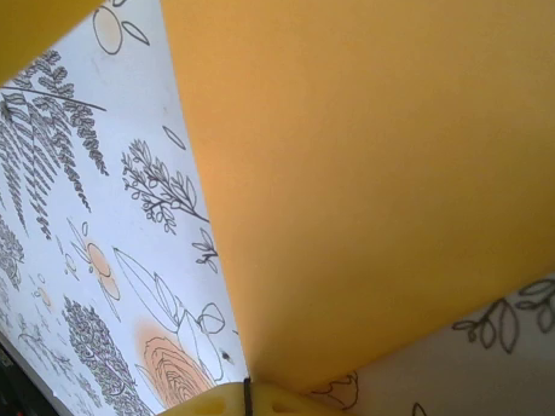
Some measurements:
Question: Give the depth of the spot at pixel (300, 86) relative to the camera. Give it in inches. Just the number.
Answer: 2.2

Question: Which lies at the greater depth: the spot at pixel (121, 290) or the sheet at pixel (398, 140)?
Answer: spot at pixel (121, 290)

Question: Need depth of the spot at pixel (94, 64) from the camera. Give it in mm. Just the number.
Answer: 85

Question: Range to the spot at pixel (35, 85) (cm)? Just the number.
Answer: 10.7

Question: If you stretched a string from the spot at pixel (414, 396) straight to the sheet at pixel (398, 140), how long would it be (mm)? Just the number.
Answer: 35

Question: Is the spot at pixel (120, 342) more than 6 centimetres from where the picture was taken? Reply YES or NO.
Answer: YES

